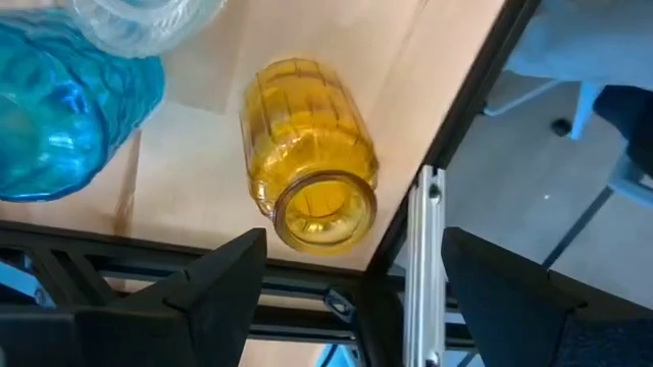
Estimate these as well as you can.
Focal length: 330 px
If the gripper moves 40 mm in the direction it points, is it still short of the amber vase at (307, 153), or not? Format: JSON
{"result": false}
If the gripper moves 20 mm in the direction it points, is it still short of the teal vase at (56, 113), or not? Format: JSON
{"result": false}
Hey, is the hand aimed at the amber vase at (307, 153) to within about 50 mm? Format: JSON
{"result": true}
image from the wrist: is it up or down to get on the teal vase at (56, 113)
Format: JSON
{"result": "up"}
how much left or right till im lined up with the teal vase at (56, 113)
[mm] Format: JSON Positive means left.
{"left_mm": 98}
